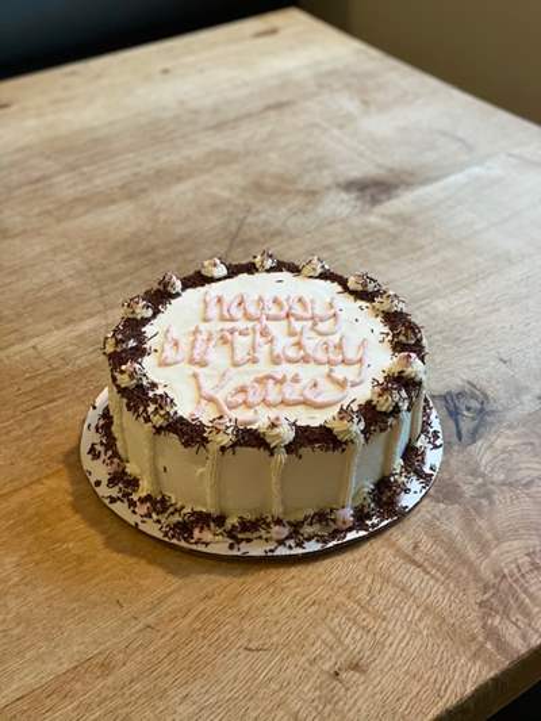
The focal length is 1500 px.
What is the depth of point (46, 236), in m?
1.329
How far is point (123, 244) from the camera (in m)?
1.320
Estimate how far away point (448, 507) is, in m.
1.042
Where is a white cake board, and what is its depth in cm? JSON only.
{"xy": [256, 545], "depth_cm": 99.8}
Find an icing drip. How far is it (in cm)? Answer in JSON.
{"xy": [355, 441], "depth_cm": 97.9}
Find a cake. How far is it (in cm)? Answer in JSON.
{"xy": [261, 402], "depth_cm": 99.6}
